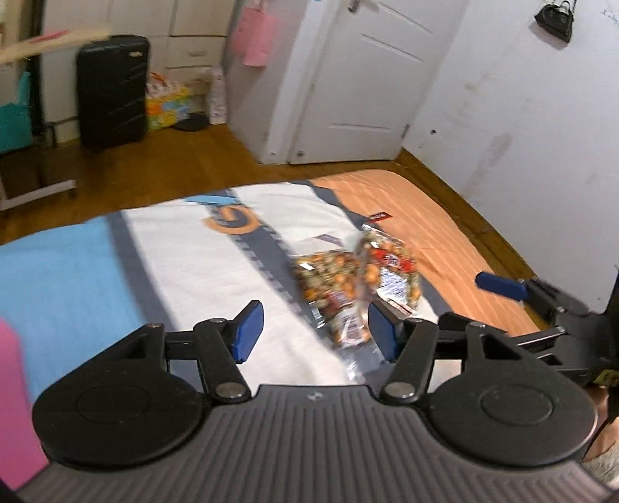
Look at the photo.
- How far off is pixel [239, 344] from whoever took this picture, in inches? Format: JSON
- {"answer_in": 3.9}
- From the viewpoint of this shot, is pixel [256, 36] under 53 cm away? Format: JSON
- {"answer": false}
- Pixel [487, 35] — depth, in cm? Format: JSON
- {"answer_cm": 108.2}
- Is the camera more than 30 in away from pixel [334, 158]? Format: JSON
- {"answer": true}
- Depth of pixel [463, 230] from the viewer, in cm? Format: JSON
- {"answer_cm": 151.9}
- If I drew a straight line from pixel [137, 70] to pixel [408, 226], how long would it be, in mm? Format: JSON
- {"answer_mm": 1242}
